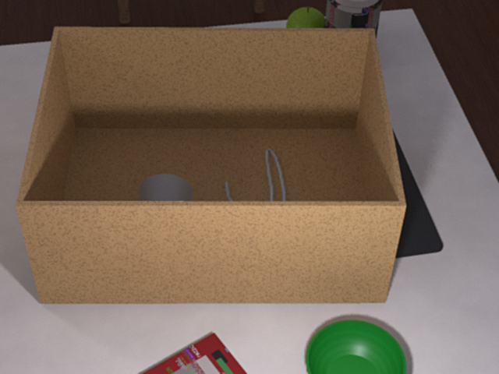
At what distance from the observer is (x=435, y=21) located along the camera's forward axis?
2.54 metres

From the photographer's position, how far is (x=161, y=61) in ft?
3.80

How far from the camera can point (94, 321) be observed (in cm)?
103.0

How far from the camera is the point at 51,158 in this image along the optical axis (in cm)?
107.5

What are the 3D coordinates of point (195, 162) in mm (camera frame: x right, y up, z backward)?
(-72, 33, -1199)

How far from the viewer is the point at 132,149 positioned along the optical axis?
121.3 cm

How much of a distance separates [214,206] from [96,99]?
0.35 metres

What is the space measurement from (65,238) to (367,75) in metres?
0.44

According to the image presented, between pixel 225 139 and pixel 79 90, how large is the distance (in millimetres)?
205

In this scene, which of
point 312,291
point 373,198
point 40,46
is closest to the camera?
point 312,291

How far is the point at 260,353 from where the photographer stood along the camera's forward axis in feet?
3.29

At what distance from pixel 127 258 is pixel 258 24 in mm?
568

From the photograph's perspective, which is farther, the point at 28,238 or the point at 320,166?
the point at 320,166

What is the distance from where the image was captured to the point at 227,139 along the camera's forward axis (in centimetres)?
123.1

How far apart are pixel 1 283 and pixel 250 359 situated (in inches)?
12.28

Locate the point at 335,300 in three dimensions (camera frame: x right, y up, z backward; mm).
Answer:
(100, -132, -1045)

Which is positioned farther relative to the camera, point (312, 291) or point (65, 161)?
point (65, 161)

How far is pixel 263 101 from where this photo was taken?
121.0 cm

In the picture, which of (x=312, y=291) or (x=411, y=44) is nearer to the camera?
(x=312, y=291)

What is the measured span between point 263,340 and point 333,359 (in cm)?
8.2

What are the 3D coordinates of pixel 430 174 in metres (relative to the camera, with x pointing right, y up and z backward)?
(0.242, 0.017, -1.200)

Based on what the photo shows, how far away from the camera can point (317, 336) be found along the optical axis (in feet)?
3.21

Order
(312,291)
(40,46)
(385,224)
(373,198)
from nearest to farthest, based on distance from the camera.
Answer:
(385,224) < (312,291) < (373,198) < (40,46)
